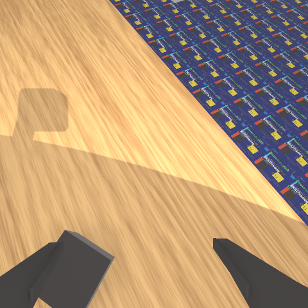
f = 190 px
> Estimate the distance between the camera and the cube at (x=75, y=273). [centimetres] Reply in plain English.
The depth of the cube at (x=75, y=273) is 14.8 cm.
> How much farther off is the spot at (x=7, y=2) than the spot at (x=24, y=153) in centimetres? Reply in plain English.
The extra depth of the spot at (x=7, y=2) over the spot at (x=24, y=153) is 13.4 cm.
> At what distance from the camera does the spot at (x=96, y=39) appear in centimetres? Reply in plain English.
As far as I can tell, the spot at (x=96, y=39) is 34.5 cm from the camera.
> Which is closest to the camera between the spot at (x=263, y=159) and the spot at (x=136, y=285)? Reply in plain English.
Of the spot at (x=263, y=159) and the spot at (x=136, y=285), the lower depth value goes to the spot at (x=136, y=285).
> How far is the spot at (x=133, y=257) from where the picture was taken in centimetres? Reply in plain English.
The z-distance from the camera to the spot at (x=133, y=257) is 20.1 cm.
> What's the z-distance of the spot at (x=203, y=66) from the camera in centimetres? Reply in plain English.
The spot at (x=203, y=66) lies at roughly 151.1 cm from the camera.
